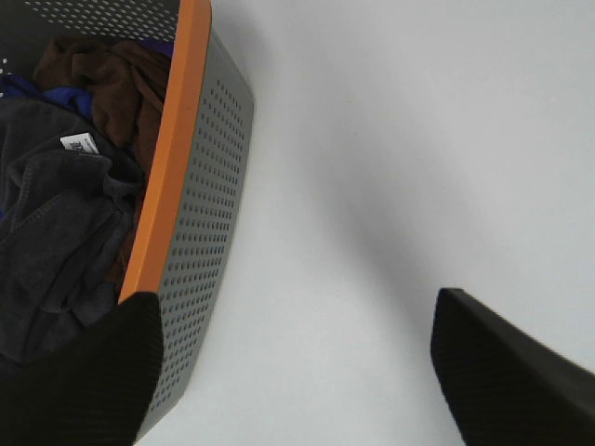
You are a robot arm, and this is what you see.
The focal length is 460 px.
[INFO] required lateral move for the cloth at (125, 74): Left
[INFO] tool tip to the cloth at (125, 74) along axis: 30.6 cm
